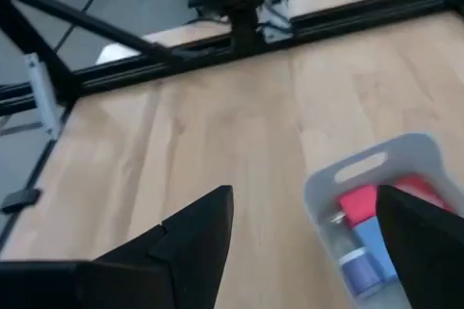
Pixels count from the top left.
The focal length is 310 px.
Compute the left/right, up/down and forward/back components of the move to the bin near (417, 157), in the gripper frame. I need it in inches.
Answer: Move 5.2 inches right, 2.5 inches down and 7.4 inches forward.
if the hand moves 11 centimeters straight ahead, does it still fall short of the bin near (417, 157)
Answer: Yes
